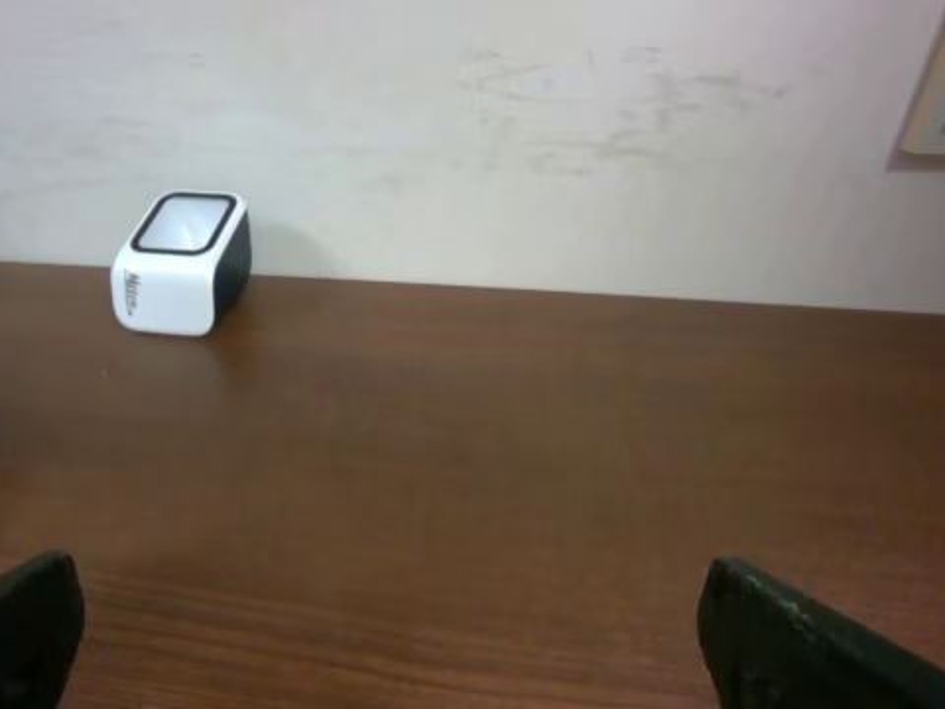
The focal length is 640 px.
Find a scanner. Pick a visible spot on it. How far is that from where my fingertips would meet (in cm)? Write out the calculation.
Where the fingertips would meet: at (386, 586), depth ≈ 9.5 cm
Scanner: at (182, 260), depth ≈ 51.5 cm
Ahead = object depth - fingertip depth = 51.5 - 9.5 = 42.0 cm
Right of the fingertips ≈ -16.6 cm
Down from the fingertips ≈ -10.8 cm
Distance = √(ahead² + right² + down²) = √(42.0² + (-16.6)² + (-10.8)²) = 46.4 cm
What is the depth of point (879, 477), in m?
0.38
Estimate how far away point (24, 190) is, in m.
0.65
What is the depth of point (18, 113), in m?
0.61
